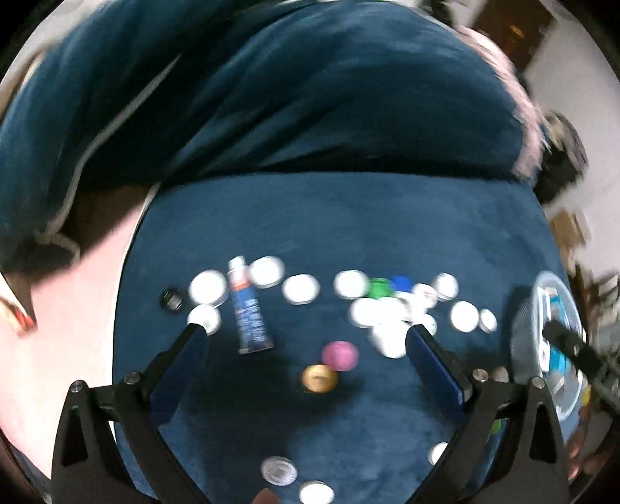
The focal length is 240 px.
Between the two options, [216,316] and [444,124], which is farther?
[444,124]

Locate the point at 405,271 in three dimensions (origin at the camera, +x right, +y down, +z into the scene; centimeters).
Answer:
(12.5, 1.6, 28.8)

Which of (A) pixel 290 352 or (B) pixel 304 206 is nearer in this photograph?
(A) pixel 290 352

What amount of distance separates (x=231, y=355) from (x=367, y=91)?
331mm

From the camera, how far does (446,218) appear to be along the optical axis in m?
0.355

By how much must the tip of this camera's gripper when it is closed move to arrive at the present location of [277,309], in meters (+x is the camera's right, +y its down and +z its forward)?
(-0.031, 0.016, 0.107)

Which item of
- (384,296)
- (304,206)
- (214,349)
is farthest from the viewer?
(304,206)

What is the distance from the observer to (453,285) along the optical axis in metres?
0.267

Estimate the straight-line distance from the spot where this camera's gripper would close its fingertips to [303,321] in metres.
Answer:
0.110

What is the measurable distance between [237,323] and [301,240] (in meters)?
0.122

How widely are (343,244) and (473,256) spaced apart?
233mm

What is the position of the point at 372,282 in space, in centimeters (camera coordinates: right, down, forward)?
(7.3, 2.6, 26.4)

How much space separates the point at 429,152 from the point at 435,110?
8.0 centimetres

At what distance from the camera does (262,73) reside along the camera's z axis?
0.623ft

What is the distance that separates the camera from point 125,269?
0.222 m

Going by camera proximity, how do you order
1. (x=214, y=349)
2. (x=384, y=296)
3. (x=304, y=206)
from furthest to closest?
(x=304, y=206), (x=384, y=296), (x=214, y=349)

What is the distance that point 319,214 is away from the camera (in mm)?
308

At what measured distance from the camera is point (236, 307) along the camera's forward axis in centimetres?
23.1

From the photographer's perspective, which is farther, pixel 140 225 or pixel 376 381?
pixel 140 225

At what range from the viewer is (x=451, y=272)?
30.2 centimetres

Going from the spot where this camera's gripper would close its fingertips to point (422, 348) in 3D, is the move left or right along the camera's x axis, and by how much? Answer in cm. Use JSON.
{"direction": "right", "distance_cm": 4.9}

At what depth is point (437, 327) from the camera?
256mm

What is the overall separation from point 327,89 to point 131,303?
1.066 ft

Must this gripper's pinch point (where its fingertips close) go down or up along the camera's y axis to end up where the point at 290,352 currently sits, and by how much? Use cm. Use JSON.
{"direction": "down", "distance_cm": 5.6}

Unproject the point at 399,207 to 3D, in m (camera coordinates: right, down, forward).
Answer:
(0.140, -0.080, 0.342)

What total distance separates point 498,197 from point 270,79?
563 mm

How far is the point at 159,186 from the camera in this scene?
0.286m
